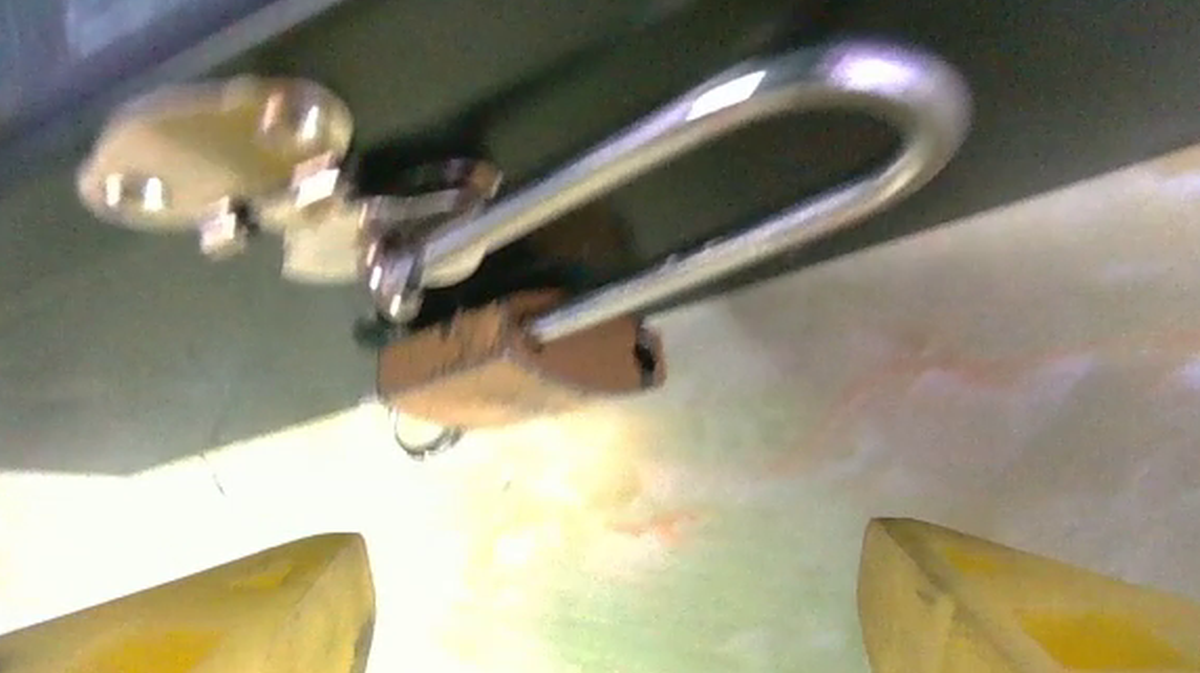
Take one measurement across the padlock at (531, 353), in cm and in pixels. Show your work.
Physical size: about 3.6 cm
Endpoints: (378, 391), (645, 326)
Apparent size = sqrt((645 - 378)^2 + (391 - 326)^2) = 275 px
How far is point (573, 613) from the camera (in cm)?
11.8
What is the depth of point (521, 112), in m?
0.06
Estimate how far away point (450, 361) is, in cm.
9.8
